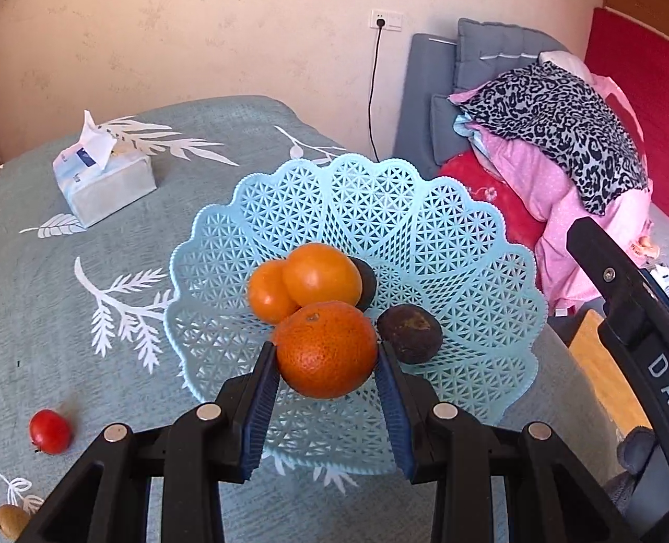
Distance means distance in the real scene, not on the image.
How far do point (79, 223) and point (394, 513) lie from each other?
1.178 ft

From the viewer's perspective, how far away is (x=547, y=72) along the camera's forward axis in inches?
41.74

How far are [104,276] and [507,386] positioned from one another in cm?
28.5

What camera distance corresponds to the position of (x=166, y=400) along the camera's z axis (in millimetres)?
159

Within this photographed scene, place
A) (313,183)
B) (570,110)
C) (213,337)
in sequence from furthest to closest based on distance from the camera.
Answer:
(570,110), (313,183), (213,337)

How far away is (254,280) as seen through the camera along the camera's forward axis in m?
0.190

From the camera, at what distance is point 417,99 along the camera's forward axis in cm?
130.4

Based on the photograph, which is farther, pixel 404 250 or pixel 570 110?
pixel 570 110

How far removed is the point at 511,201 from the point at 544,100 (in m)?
0.494

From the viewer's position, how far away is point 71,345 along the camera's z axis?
0.167 meters

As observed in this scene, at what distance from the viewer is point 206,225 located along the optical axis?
0.194 m

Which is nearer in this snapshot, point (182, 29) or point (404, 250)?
point (404, 250)

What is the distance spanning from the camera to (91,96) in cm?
70.0

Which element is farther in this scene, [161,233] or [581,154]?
[581,154]

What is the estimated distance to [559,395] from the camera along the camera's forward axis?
0.170m

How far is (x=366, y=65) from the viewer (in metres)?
1.176

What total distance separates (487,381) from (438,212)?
0.438 ft

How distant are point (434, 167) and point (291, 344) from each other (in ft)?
4.802

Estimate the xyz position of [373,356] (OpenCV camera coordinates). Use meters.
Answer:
(0.014, 0.030, 0.111)

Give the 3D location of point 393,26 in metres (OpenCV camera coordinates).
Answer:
(0.265, -1.064, 1.088)

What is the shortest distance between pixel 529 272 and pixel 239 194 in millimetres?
199

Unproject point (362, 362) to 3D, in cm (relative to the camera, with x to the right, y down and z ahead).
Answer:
(1.0, 3.1, 10.7)

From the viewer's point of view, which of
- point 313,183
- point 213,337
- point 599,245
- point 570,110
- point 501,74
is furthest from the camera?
point 501,74
